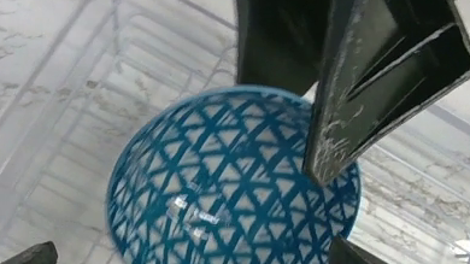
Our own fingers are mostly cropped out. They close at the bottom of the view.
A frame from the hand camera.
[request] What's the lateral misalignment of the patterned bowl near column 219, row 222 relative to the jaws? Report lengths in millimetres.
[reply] 14 millimetres to the right
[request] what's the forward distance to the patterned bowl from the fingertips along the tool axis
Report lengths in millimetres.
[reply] 62 millimetres
